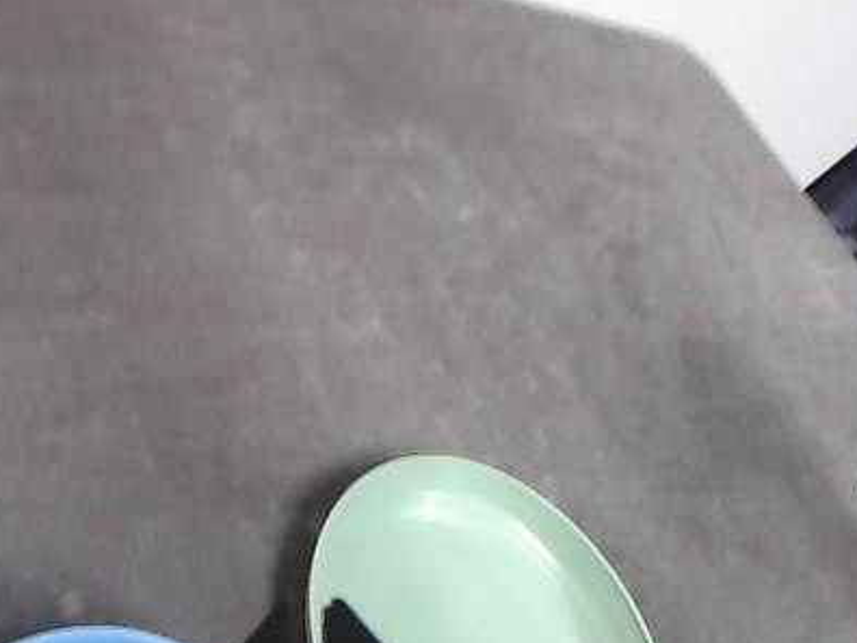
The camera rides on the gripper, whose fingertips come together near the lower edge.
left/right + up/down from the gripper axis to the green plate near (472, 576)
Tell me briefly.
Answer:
Shift 0.08m to the right and 0.18m down.
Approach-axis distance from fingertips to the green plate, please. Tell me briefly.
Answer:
Close to 0.32m.
